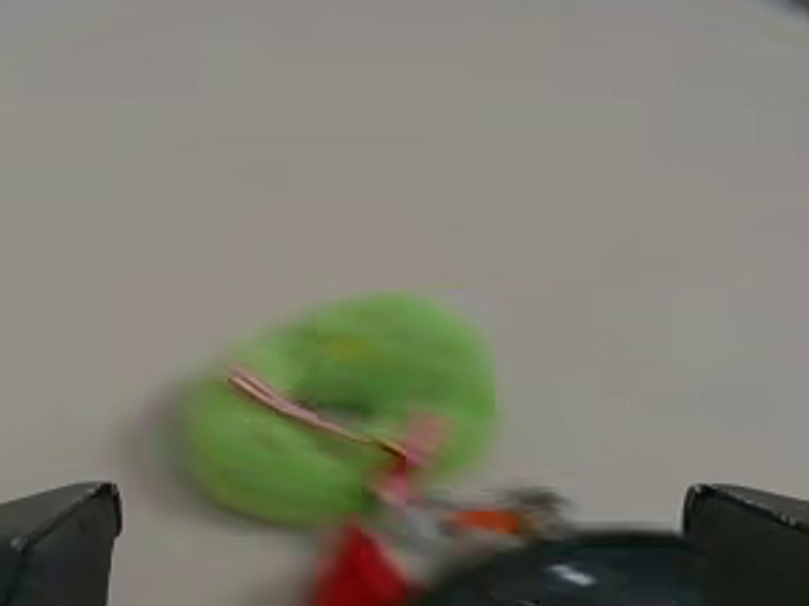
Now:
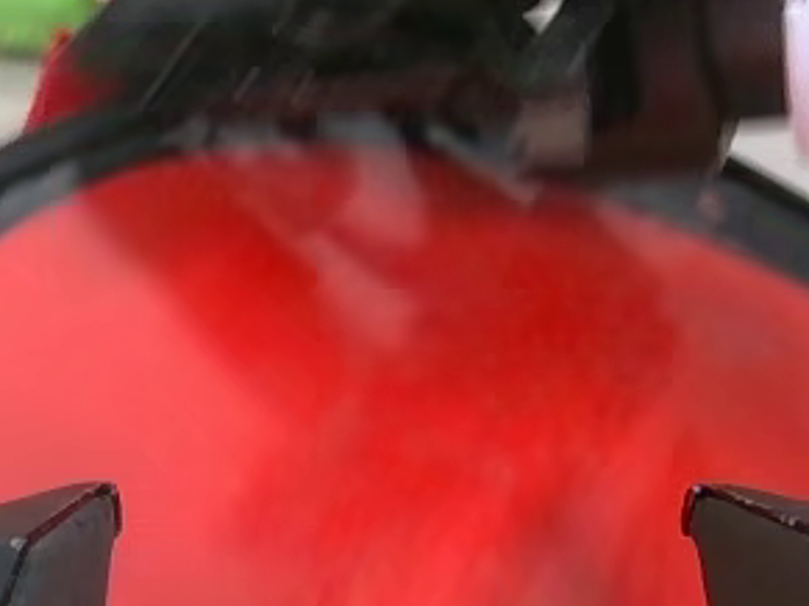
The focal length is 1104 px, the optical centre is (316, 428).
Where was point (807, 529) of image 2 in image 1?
on the gripper
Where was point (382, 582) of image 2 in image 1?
out of view
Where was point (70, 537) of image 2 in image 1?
on the gripper
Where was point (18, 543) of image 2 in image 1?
on the gripper
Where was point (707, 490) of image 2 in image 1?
on the gripper
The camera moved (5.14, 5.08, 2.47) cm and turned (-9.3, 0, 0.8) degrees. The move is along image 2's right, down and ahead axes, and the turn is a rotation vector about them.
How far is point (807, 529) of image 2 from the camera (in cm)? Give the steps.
Same point in image 1: it moves with the camera, so can't triangulate
Estimated depth ≈ 8.4 cm
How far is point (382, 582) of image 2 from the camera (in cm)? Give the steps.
Same point in image 1: out of view, so can't triangulate
Estimated depth ≈ 13.4 cm
